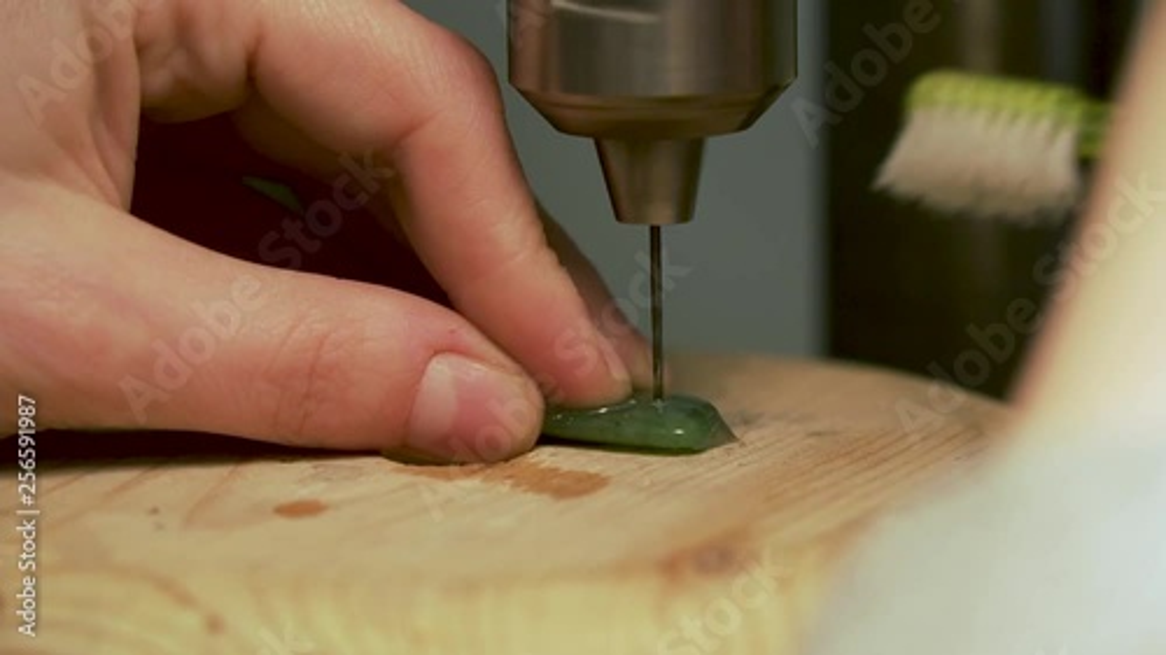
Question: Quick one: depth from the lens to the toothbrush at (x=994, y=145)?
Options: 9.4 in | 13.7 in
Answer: 13.7 in

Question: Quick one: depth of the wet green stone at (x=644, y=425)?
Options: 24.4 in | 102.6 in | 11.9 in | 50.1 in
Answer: 11.9 in

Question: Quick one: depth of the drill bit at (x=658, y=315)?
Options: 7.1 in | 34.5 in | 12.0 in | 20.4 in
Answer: 12.0 in

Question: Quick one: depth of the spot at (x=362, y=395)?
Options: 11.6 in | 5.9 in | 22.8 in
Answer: 11.6 in

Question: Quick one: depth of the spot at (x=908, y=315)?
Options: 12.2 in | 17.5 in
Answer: 17.5 in

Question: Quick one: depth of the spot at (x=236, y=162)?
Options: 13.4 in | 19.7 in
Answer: 13.4 in

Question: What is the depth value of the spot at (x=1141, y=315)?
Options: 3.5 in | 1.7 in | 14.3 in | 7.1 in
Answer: 14.3 in

